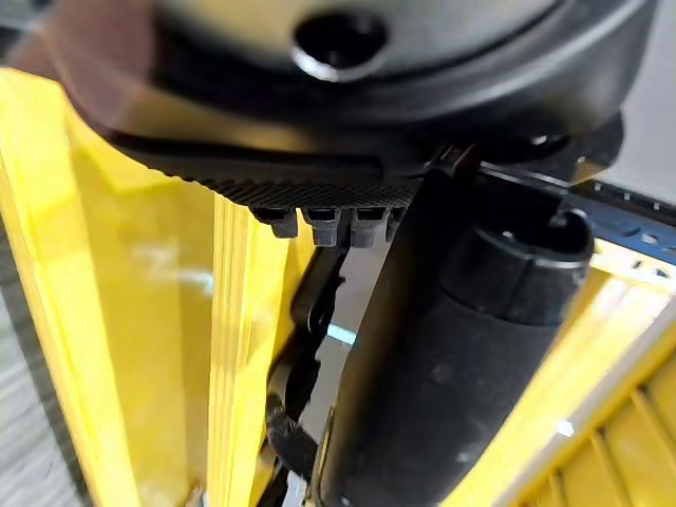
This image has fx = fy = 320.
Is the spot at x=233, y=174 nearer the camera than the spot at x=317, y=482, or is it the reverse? the spot at x=233, y=174
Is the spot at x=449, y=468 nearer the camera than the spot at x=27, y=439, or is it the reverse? the spot at x=449, y=468
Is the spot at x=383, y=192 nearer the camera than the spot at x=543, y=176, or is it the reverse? the spot at x=543, y=176
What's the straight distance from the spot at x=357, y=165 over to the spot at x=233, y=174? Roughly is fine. approximately 28 millimeters
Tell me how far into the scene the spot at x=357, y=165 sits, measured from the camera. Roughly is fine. approximately 65 millimeters
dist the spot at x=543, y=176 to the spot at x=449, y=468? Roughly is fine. approximately 65 millimeters
